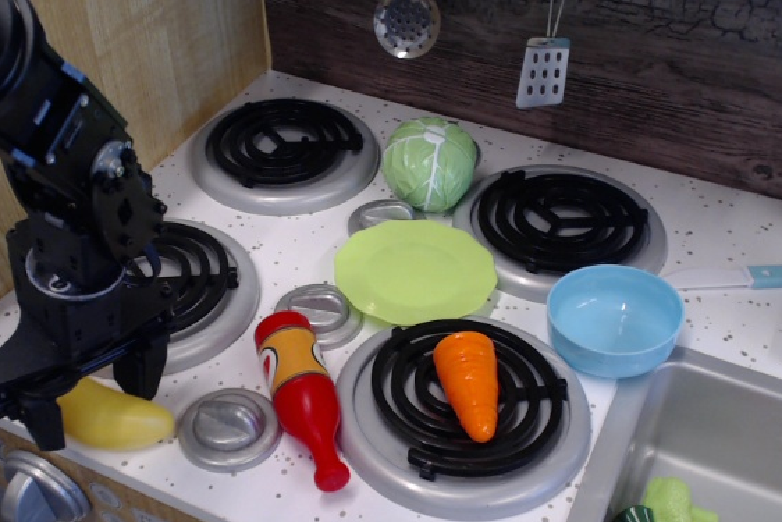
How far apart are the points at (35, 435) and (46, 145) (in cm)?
17.3
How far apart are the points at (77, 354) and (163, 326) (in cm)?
5.0
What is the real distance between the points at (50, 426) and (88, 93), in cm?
18.2
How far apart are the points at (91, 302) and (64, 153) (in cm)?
8.4
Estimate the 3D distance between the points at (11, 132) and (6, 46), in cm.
4.0
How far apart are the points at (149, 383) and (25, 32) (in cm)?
23.5
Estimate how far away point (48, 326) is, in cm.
38.0
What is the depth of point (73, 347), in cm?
37.5
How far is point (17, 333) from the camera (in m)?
0.382
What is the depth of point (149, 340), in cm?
41.6
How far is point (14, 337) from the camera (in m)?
0.381
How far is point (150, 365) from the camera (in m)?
0.426
